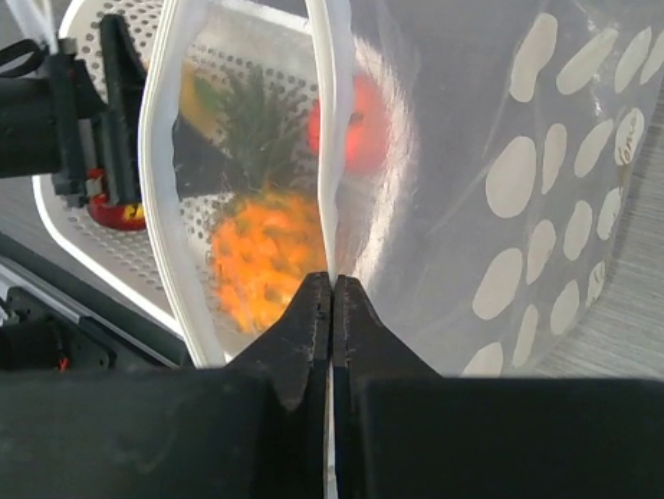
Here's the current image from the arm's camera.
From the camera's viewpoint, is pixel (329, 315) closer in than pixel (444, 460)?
no
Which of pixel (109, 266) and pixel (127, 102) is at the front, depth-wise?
pixel (127, 102)
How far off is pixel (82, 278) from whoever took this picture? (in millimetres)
629
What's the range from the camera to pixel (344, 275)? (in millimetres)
138
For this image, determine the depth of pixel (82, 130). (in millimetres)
309
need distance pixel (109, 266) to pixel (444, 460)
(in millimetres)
481
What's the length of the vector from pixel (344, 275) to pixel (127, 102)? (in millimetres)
212
